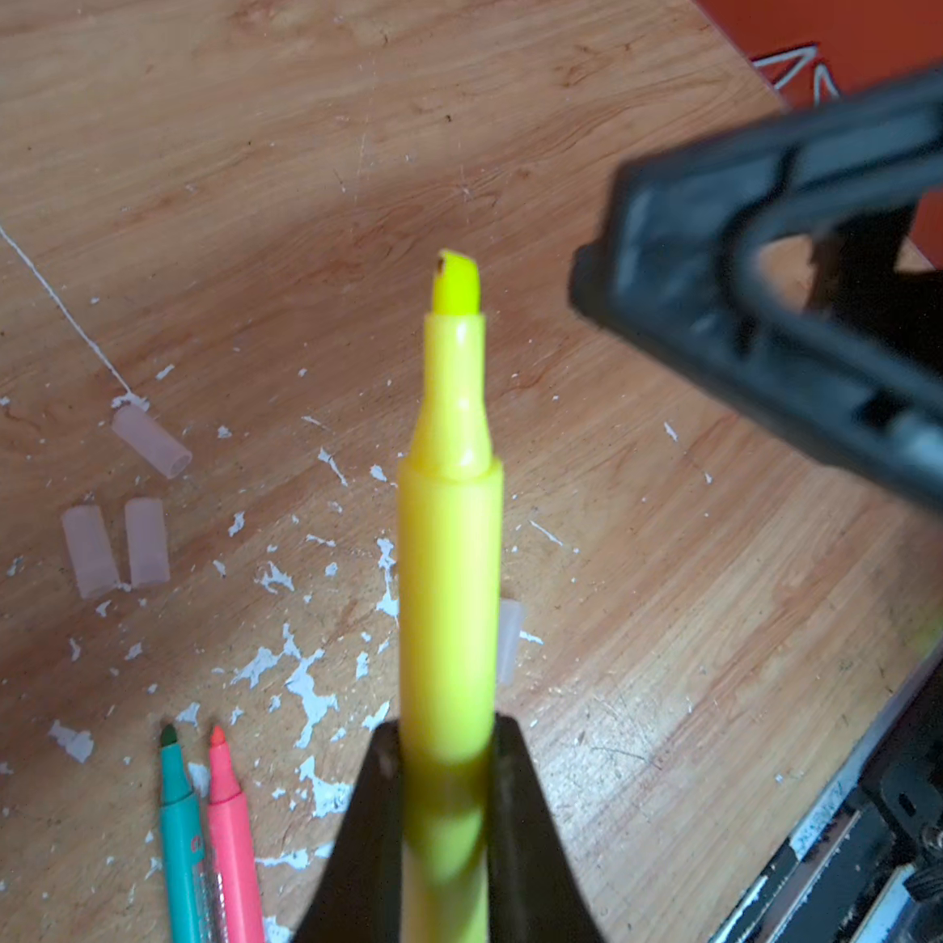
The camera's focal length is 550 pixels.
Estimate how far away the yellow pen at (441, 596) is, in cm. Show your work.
Real size ~ 1.4 cm
Edges: (399, 596), (498, 596)
Size in pixels = 498 - 399 = 99 px
Distance = focal length * real size / size in pixels = 550 * 1.4 / 99 = 7.8 cm
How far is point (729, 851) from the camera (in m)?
0.262
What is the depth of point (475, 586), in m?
0.075
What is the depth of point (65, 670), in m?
0.232
